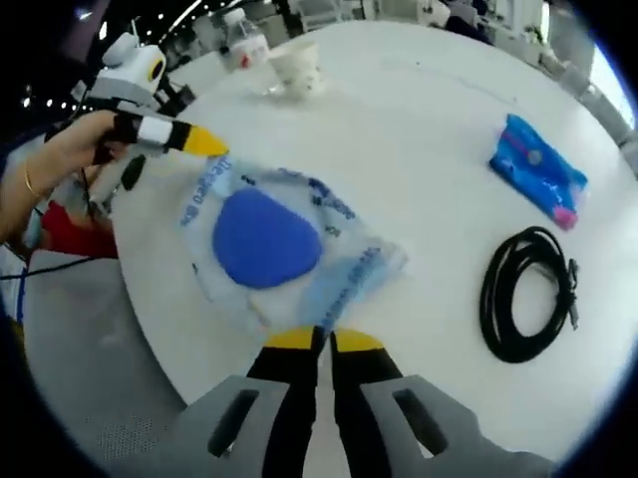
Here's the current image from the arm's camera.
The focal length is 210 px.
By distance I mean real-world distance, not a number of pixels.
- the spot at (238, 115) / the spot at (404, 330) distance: 36.7 centimetres
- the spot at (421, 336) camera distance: 11.9 centimetres
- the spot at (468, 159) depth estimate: 16.6 centimetres
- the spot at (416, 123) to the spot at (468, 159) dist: 7.2 centimetres
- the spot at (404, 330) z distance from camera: 12.4 centimetres
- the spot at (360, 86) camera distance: 25.4 centimetres
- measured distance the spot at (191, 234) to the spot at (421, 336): 23.3 centimetres
